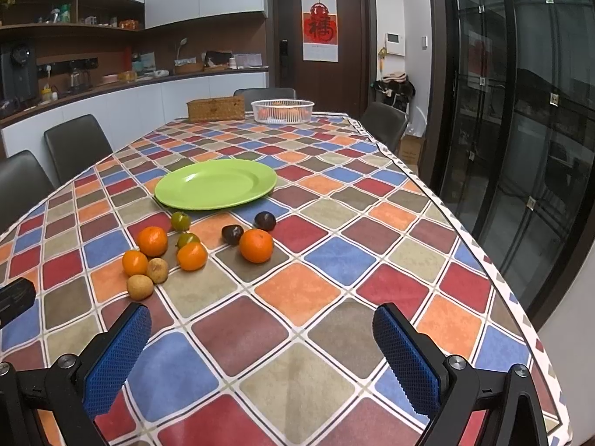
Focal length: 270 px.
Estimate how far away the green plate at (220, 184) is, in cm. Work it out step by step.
True size ≈ 21.5 cm
Edge pixels: (155, 192), (276, 176)
Apparent size = √((276 − 155)² + (192 − 176)²) = 122 px
Distance from the camera = focal length × true size ÷ apparent size = 270 × 21.5 ÷ 122 = 47.6 cm
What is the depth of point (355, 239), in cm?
33.9
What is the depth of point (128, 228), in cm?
38.0
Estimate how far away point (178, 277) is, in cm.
28.8
